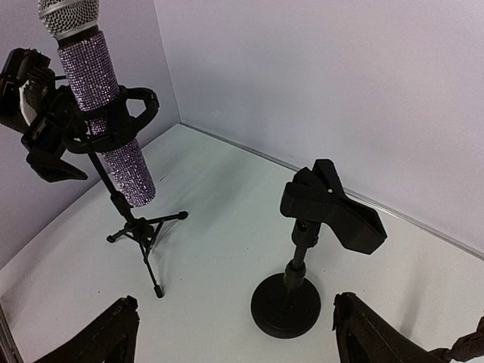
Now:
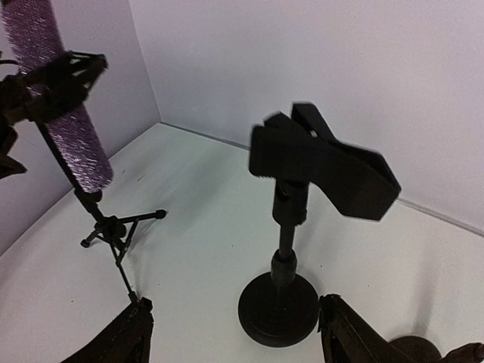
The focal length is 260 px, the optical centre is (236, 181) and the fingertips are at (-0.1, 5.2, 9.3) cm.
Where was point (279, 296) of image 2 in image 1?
[288, 296]
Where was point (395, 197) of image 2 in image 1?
[382, 241]
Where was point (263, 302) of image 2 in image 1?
[273, 299]
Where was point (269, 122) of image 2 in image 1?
[297, 177]
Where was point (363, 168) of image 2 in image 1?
[362, 221]
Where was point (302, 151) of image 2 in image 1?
[320, 203]
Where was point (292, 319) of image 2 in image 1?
[297, 315]
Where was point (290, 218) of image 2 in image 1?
[305, 242]
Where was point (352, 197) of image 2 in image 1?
[353, 237]
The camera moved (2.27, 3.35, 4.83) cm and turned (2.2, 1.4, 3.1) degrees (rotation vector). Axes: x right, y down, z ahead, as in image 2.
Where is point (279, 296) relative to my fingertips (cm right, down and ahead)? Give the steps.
In image 1: (288, 296)
Lens distortion: too large to triangulate
Depth by eye: about 27.6 cm
Right of the camera: about 4.9 cm
Down from the camera: about 13.1 cm
From the fingertips = (right, down, depth) - fingertips = (4.9, 13.1, 27.6) - (-0.1, 5.2, 9.3) = (5.0, 7.9, 18.3) cm
Between the fingers? no
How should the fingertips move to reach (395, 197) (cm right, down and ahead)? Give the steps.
In image 1: (382, 241)
Lens distortion: too large to triangulate
Depth by eye: about 10.8 cm
Right of the camera: about 7.5 cm
Down from the camera: about 0.8 cm
From the fingertips = (right, down, depth) - fingertips = (7.5, 0.8, 10.8) - (-0.1, 5.2, 9.3) = (7.6, -4.4, 1.5) cm
Between the fingers? no
